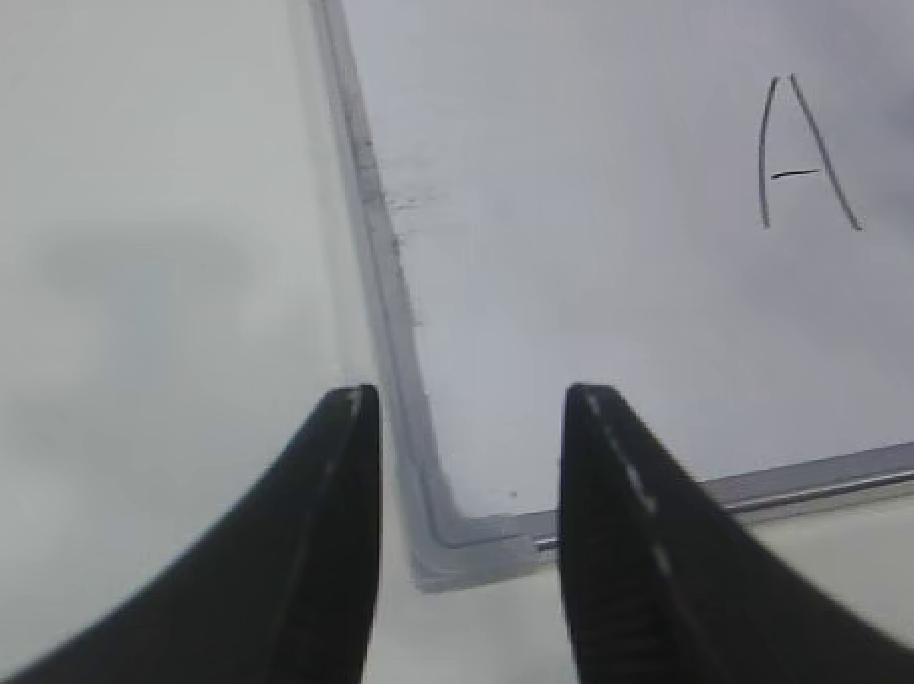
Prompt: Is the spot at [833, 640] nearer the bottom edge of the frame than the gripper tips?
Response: Yes.

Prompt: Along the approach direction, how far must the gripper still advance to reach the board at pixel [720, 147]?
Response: The board at pixel [720, 147]: 39.7 cm.

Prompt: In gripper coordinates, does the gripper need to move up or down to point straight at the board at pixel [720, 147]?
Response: Shift down.

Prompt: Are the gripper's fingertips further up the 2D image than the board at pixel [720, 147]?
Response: No.

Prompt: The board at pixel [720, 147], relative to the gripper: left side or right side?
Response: Right, that's it.

